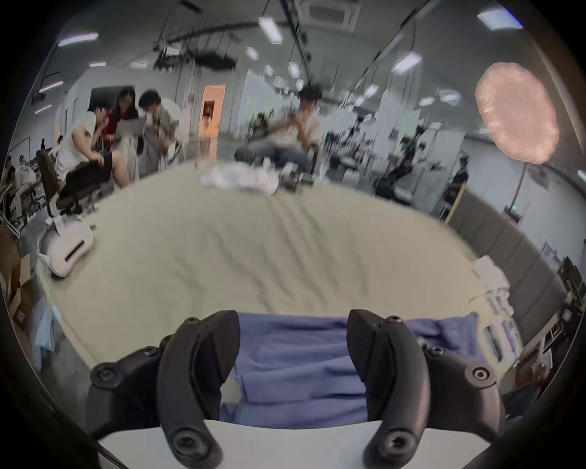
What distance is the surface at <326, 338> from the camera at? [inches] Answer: 9.6 inches
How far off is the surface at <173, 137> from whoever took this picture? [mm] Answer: 1265 millimetres
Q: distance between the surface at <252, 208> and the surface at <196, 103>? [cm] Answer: 767.4 centimetres
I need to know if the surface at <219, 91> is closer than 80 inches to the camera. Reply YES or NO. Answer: NO
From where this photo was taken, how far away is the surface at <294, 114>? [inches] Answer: 46.3 inches
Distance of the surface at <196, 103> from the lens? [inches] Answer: 190.5 inches
